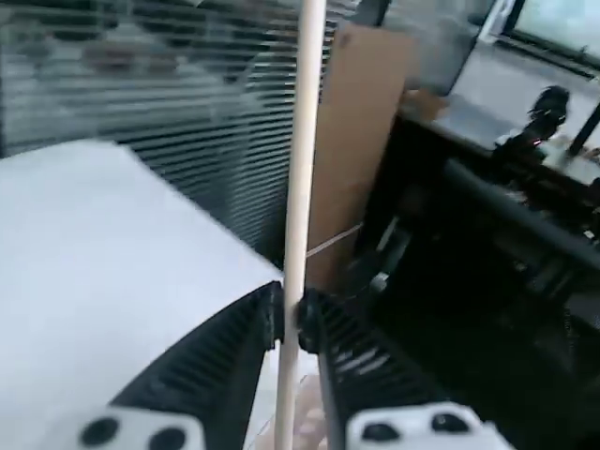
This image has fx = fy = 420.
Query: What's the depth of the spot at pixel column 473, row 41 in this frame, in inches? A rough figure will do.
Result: It's about 81 in away.
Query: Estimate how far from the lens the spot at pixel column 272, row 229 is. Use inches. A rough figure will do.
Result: The depth is 54 in.
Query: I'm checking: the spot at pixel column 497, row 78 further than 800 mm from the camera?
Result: yep
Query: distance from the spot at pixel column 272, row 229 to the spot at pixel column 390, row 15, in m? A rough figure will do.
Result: They're about 0.79 m apart.
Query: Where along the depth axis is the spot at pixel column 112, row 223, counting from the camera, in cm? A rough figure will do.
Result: The depth is 56 cm.
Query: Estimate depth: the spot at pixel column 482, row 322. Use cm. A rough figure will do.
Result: Roughly 64 cm from the viewpoint.
